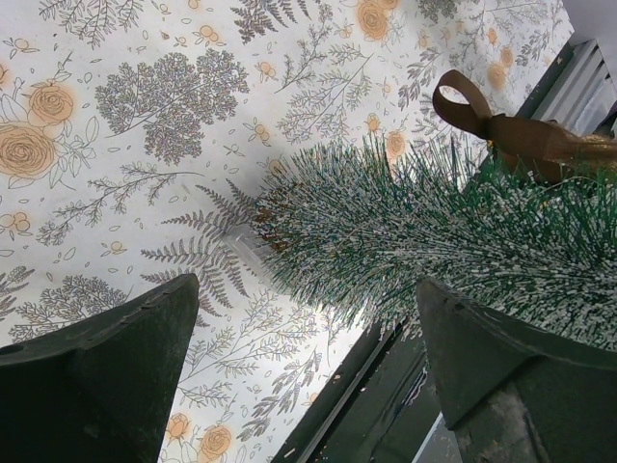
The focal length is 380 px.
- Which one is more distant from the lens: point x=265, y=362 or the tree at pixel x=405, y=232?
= point x=265, y=362
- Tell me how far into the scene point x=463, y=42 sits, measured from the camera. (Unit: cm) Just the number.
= 49.5
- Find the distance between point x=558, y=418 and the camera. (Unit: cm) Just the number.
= 6.4
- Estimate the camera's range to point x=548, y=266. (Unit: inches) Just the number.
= 5.8
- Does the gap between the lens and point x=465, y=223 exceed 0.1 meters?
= Yes.
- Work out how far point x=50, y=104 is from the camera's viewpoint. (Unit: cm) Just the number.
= 27.7
